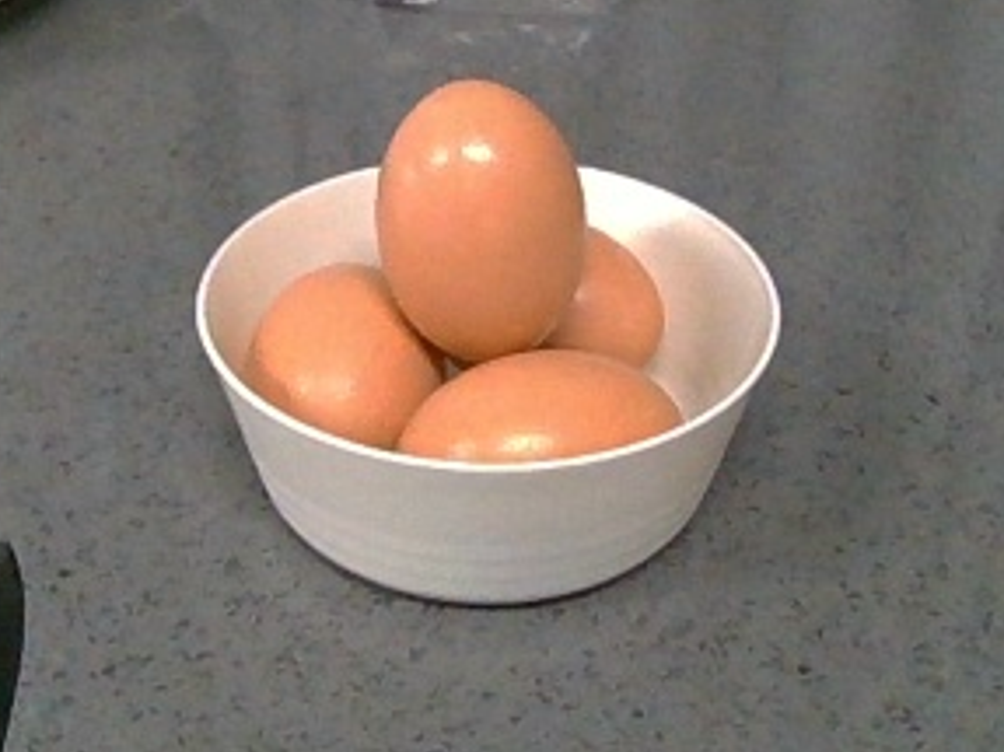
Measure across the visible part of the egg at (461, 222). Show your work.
Actual span ≈ 4.1 cm
Opposite edges: (376, 222), (582, 222)
Span in pixels = 582 - 376 = 206 px
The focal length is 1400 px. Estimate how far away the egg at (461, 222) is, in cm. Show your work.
Depth = focal length * actual span / span in pixels = 1400 * 4.1 / 206 = 27.9 cm
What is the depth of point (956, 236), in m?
0.405
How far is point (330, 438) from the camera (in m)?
0.244
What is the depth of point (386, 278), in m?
0.286
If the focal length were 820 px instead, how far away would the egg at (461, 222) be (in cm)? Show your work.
Depth = focal length * actual span / span in pixels = 820 * 4.1 / 206 = 16.3 cm
